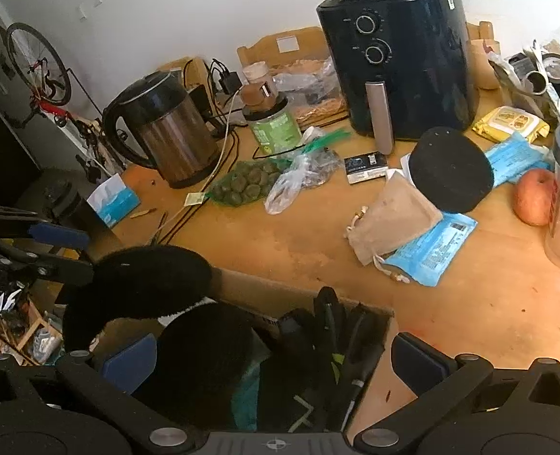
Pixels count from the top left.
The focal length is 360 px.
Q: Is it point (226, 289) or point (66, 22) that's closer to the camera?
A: point (226, 289)
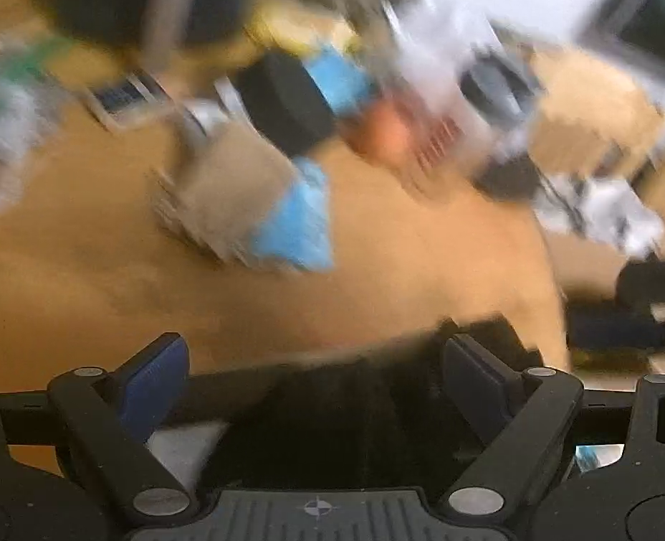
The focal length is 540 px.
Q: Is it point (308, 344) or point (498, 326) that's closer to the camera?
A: point (498, 326)
